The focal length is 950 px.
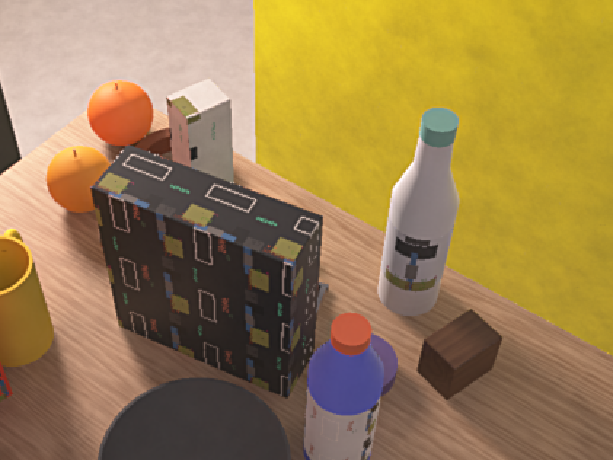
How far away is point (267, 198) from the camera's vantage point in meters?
0.77

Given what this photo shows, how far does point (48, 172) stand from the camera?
98.3 centimetres

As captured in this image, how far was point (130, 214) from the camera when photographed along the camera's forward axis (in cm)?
77.3

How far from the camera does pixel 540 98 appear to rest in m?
1.15

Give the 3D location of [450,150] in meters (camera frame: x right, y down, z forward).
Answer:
(0.120, -0.066, 0.799)

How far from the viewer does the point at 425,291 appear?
2.996 feet

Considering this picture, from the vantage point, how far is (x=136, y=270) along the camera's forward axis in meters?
0.83

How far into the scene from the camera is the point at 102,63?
2.62 m

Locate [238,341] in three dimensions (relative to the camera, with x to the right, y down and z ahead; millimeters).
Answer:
(-61, 99, 838)

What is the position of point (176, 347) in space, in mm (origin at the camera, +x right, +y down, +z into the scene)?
(-123, 112, 895)

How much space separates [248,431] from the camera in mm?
831

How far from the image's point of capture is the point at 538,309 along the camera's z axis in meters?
1.39
